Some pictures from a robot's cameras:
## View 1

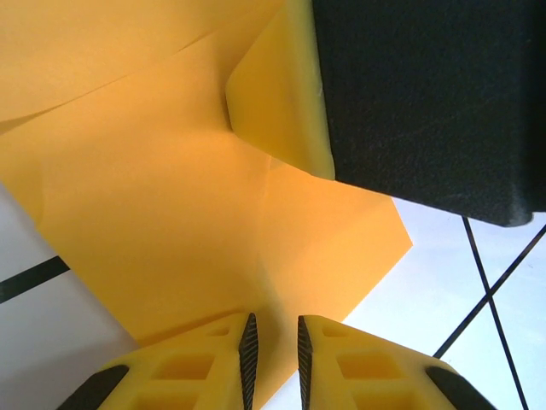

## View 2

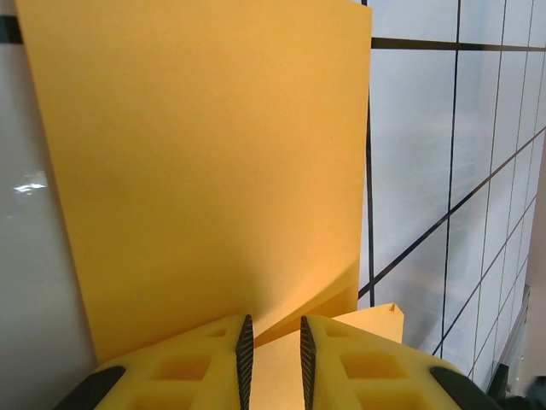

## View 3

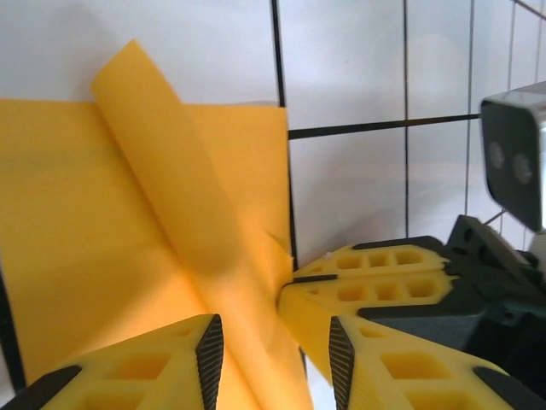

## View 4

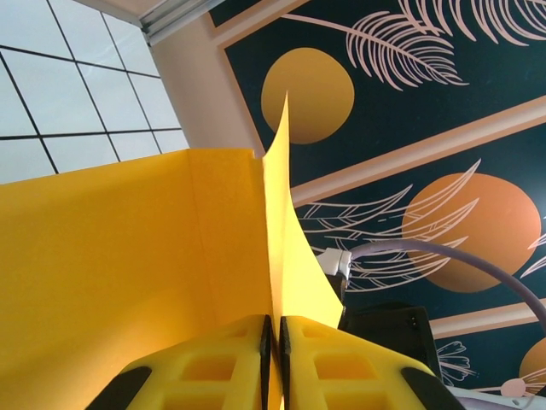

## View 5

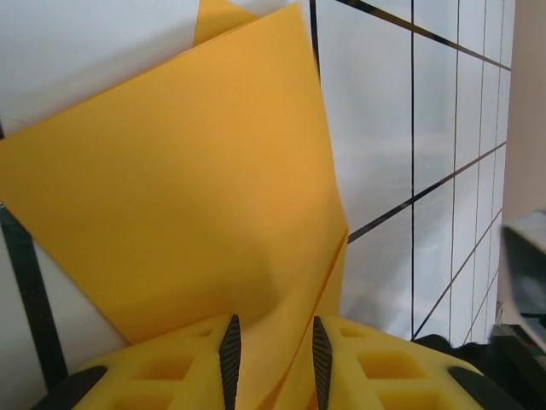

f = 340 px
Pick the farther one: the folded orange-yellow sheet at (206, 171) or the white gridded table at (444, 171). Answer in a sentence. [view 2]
Between the white gridded table at (444, 171) and the folded orange-yellow sheet at (206, 171), the one that lies farther from the camera is the white gridded table.
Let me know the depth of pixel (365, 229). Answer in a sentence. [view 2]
Seen from the camera, pixel (365, 229) lies at a depth of 141 mm.
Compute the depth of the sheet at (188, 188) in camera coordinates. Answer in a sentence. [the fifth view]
The estimated depth of the sheet at (188, 188) from the camera is 84 mm.
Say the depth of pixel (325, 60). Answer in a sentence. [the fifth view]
Seen from the camera, pixel (325, 60) lies at a depth of 127 mm.
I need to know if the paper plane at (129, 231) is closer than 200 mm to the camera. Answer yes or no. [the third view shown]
yes
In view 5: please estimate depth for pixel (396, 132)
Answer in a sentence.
The picture puts pixel (396, 132) at a depth of 183 mm.
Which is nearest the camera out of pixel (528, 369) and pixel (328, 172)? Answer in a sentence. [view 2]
Pixel (528, 369) and pixel (328, 172) differ in depth, and the closer of them is pixel (328, 172).
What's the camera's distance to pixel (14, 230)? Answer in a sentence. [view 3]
The depth of pixel (14, 230) is 82 mm.
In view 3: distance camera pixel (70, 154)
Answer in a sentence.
Relative to the camera, pixel (70, 154) sits at a depth of 88 mm.
